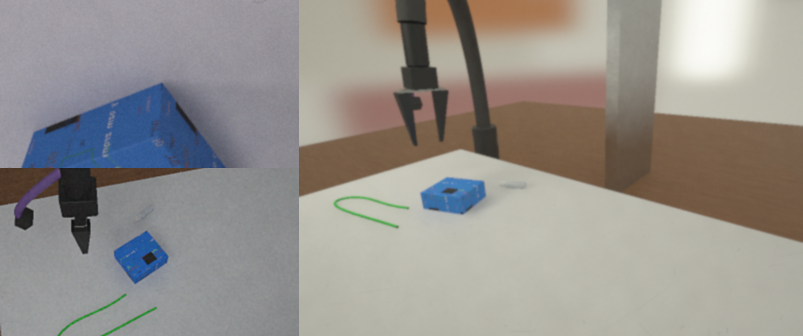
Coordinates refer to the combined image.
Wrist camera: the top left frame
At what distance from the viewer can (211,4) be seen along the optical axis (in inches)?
7.19

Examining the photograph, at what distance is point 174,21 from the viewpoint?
0.621ft

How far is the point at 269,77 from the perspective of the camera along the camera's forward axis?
0.679 ft

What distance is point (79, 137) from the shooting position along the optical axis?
0.713ft

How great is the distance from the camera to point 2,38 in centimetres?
20.2

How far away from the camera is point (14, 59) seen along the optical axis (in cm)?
21.0
